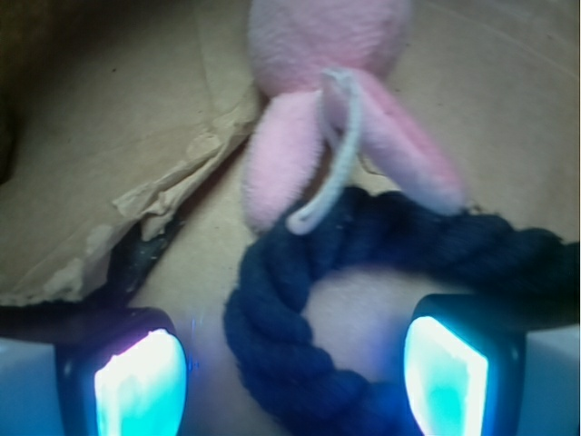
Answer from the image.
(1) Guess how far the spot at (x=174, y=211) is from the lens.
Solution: 2.8 in.
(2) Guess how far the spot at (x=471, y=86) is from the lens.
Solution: 3.3 in.
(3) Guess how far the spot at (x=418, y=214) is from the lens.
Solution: 2.7 in.
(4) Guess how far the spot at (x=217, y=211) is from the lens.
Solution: 3.1 in.
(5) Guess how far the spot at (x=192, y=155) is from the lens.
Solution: 2.9 in.
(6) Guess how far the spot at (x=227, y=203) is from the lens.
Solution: 3.2 in.
